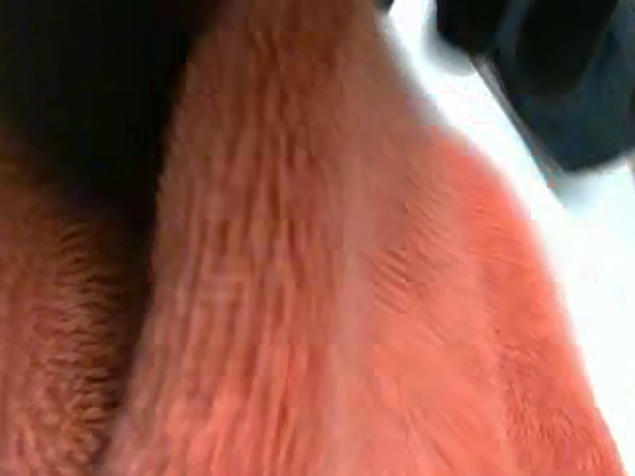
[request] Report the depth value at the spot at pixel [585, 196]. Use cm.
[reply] 57.8 centimetres
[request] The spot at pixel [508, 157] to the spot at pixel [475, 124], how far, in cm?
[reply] 3.5 centimetres
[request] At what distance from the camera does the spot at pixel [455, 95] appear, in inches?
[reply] 16.2 inches
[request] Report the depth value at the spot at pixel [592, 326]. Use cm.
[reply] 46.1 centimetres
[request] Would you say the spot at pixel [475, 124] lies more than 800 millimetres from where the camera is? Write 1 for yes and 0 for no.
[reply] 0
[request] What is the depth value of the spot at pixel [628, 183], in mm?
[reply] 788 millimetres
